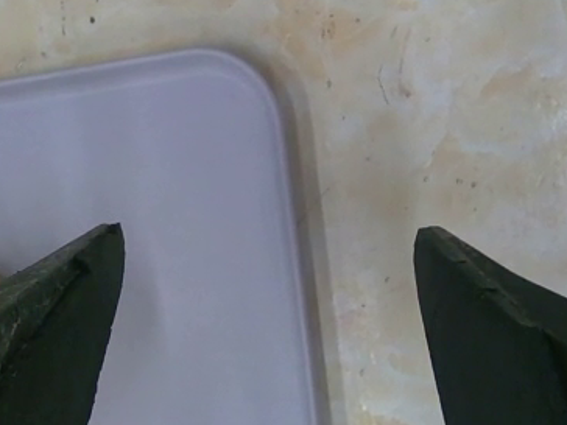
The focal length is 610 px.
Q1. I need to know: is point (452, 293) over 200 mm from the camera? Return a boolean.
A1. false

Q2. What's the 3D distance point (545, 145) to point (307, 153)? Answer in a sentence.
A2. Between point (545, 145) and point (307, 153), the distance is 9.1 cm.

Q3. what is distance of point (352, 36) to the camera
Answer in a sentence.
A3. Relative to the camera, point (352, 36) sits at a depth of 23.7 cm.

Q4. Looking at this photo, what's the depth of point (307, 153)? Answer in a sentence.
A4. The distance between the lens and point (307, 153) is 24.7 cm.

